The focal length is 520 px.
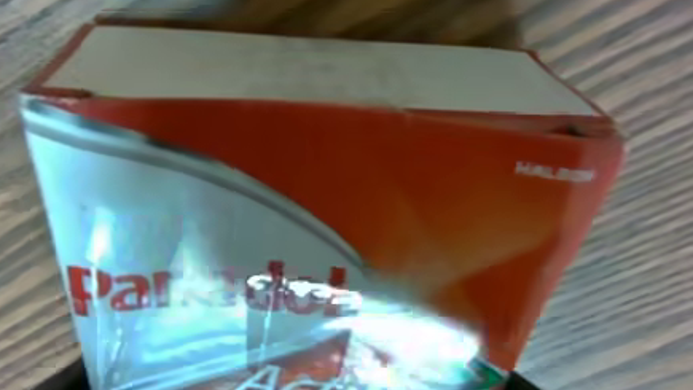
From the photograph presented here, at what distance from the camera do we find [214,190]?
2.36 inches

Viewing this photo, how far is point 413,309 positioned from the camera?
0.071 metres

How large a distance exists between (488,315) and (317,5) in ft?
0.171

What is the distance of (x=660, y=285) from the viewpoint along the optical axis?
4.70 inches

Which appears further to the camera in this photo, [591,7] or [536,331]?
[536,331]

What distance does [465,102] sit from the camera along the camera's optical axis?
0.213ft

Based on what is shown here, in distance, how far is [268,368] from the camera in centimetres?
7.4

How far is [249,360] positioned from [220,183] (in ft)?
0.094

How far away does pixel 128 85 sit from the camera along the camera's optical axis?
57 mm

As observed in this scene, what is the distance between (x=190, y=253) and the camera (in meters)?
0.064

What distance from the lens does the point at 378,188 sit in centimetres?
6.3

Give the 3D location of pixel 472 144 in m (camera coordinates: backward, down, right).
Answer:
(-0.062, -0.006, 0.014)

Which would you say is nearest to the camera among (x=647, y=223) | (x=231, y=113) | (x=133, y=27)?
(x=231, y=113)

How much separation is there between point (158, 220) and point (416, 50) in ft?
0.154

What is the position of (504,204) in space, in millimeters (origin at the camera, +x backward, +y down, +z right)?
(-65, 1, 19)

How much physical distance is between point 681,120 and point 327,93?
7.1 centimetres

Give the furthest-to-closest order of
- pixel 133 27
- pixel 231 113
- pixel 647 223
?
pixel 647 223, pixel 133 27, pixel 231 113

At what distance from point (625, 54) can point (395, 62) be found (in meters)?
0.042

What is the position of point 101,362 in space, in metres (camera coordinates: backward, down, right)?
(-0.071, 0.024, -0.035)

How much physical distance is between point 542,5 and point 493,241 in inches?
1.64

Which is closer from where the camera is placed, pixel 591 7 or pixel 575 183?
pixel 575 183

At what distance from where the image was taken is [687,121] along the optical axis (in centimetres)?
9.9
